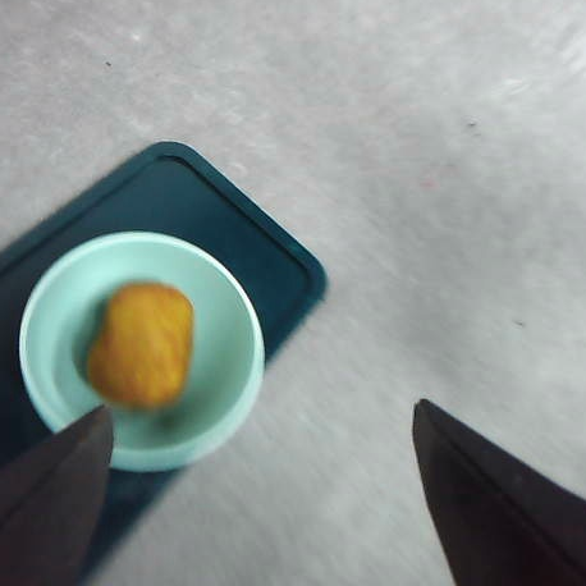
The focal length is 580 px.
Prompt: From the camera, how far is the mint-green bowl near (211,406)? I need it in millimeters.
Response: 316

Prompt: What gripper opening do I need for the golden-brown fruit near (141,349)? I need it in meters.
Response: 0.049

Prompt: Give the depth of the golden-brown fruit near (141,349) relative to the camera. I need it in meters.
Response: 0.303

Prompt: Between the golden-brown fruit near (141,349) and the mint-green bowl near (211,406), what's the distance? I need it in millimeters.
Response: 50

